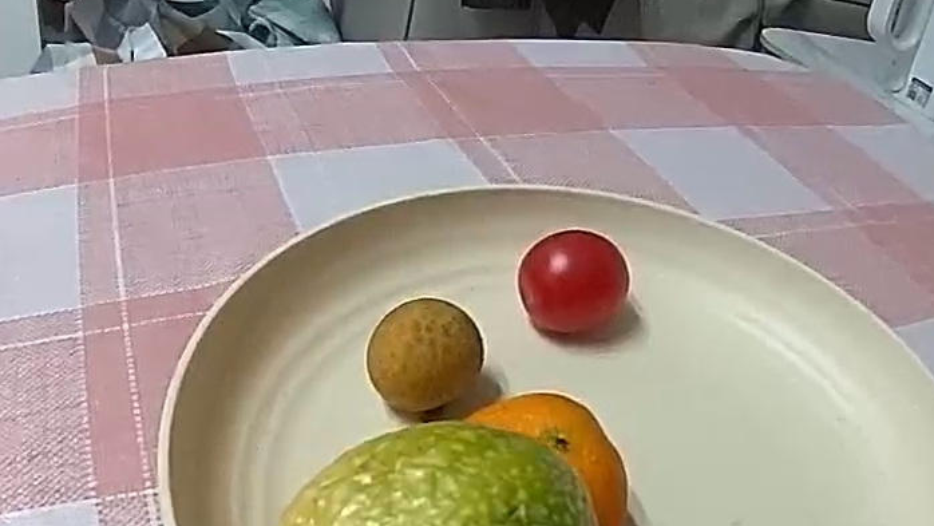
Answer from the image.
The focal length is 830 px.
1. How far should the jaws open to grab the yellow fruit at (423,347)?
roughly 28 mm
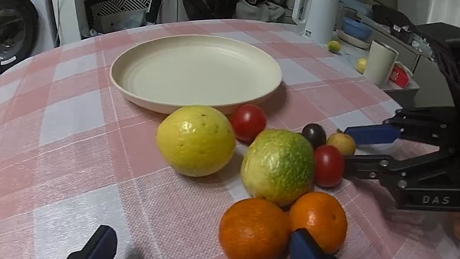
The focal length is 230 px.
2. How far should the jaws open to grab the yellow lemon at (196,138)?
roughly 47 mm
